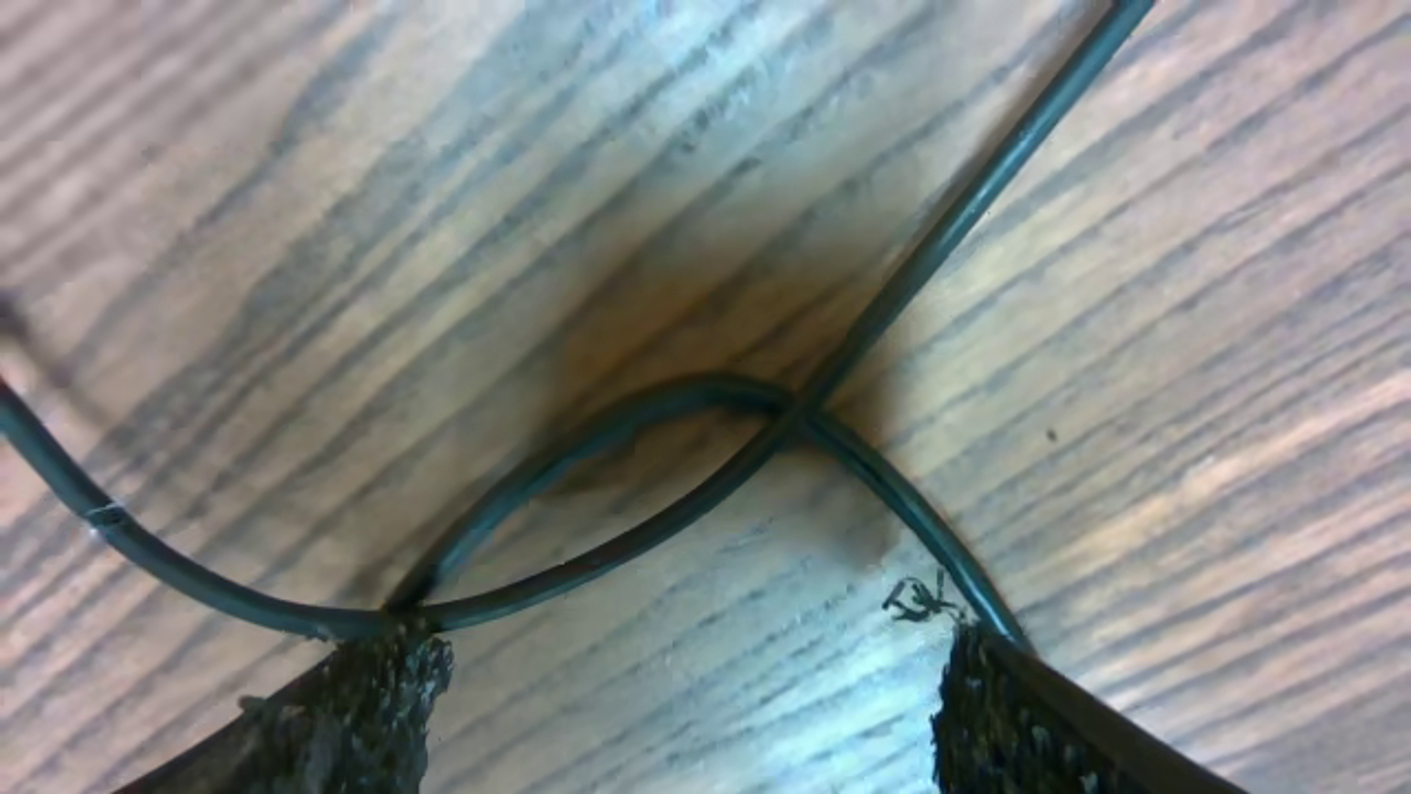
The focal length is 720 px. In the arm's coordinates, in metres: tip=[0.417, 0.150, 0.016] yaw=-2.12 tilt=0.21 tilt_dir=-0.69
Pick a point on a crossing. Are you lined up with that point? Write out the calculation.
Crossing: pixel (808, 415)
Going straight down, the gripper lands at: (695, 583)
Offset right in the image ≈ 0.017 m
Offset up in the image ≈ 0.028 m
Image right, in the arm's axes = (cos(yaw), sin(yaw)) = (cos(-2.12), sin(-2.12)) = (-0.522, -0.853)
Image up, in the arm's axes = (-sin(yaw), cos(yaw)) = (0.853, -0.522)
Move = offset right × image right + offset up × image up = 0.017 × (-0.522, -0.853) + 0.028 × (0.853, -0.522) = (0.015, -0.029) m
New position = tip + move = (0.417, 0.150) + (0.015, -0.029) = (0.432, 0.121) m
Length of the move = √(0.015² + (-0.029)²) = 0.033 m
Lined up (within 0.02 m)? 0.033 ≥ 0.02, so no
